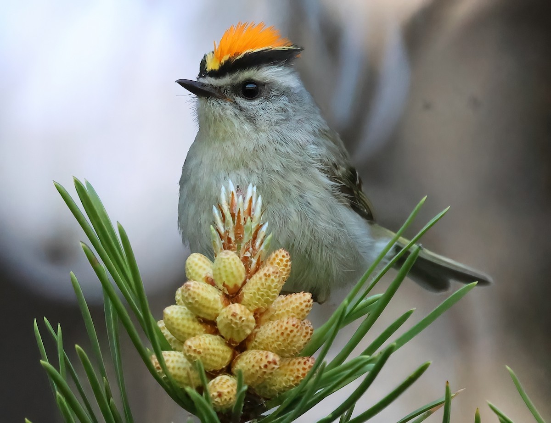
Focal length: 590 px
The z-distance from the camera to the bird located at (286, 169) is 10.0cm.
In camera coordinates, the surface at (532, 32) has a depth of 13.3cm.
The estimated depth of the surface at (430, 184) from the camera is 13.8cm.
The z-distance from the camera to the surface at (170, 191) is 13.0cm.
